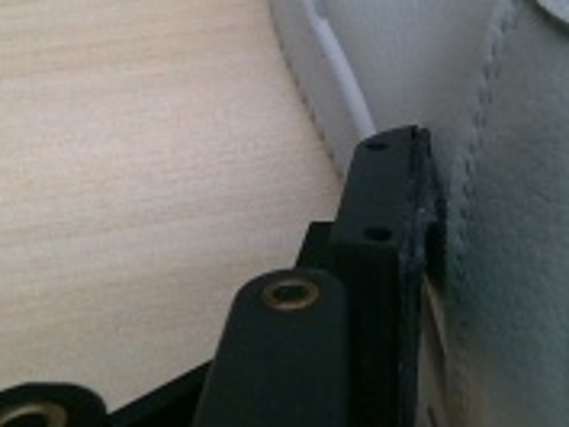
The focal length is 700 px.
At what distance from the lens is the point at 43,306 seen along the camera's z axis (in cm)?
15.1

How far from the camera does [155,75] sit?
0.557ft

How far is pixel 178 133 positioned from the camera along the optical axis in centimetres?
16.4

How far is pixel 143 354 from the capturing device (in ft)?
0.48

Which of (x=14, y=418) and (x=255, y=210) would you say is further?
(x=255, y=210)

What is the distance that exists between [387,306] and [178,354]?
0.262 feet

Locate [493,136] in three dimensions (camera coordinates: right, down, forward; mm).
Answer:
(24, -9, 76)

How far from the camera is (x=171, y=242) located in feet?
0.51

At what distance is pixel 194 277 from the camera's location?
152 mm

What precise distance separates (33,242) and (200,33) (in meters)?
0.06

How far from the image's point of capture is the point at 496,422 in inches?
3.22

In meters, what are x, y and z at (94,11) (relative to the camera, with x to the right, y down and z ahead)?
(-0.044, -0.049, 0.177)

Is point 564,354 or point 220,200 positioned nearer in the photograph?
point 564,354

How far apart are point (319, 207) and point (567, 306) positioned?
0.296 feet

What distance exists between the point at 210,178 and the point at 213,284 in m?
0.02

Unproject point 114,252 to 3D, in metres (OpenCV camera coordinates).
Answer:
(-0.034, 0.007, 0.155)

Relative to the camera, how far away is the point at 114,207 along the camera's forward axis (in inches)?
6.23

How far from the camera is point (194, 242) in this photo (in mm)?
155

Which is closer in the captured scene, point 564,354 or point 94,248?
point 564,354

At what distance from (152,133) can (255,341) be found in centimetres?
10.8

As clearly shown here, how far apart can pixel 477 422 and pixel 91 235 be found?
0.10 m
